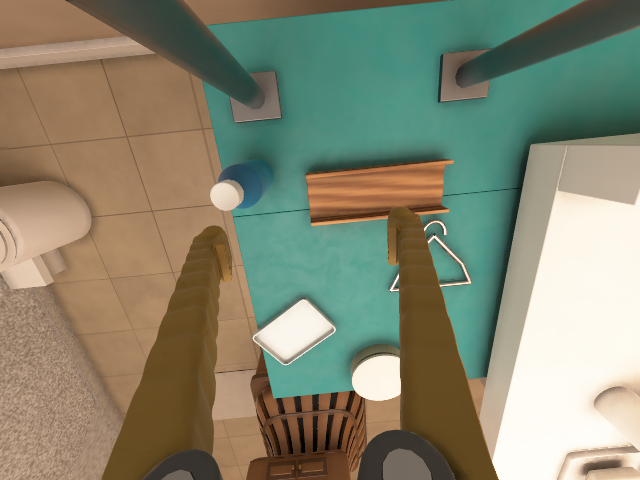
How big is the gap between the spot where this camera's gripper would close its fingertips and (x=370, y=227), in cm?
23.0

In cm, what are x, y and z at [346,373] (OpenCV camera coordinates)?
(5.8, 29.3, 55.9)

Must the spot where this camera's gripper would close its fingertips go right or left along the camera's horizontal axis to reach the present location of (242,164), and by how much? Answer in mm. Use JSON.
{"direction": "left", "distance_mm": 79}

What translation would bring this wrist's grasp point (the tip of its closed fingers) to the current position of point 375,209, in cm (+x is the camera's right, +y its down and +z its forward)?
(10.2, -4.8, 18.8)

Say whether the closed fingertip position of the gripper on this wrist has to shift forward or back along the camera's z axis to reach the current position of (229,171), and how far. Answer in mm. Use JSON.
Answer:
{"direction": "forward", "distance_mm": 47}

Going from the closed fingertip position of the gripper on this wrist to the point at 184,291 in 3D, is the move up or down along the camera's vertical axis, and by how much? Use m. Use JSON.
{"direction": "down", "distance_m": 0.029}

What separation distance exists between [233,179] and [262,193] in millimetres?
45

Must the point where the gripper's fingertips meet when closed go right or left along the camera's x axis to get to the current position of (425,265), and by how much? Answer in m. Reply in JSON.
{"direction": "right", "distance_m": 0.066}

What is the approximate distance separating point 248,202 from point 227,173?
38 millimetres

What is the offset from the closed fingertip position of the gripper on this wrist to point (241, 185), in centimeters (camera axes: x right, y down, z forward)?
(-7.3, -5.5, 3.7)

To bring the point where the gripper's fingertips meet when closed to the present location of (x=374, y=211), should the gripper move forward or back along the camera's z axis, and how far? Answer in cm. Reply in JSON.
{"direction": "forward", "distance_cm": 18.9}

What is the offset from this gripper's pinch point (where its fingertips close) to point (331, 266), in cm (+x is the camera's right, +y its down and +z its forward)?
(3.1, 5.1, 23.2)

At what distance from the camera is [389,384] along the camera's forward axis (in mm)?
515

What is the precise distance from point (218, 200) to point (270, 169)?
15.2 centimetres

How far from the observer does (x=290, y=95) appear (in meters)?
0.366

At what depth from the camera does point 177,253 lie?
4.128 feet

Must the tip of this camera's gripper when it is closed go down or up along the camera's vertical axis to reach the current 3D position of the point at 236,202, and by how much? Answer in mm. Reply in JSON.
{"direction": "up", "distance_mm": 34}

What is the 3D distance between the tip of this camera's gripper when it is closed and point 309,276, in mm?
248

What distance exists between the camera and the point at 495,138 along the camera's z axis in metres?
0.396

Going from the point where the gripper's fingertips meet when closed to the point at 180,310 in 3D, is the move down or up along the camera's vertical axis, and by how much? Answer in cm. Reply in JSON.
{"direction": "down", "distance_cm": 3.5}
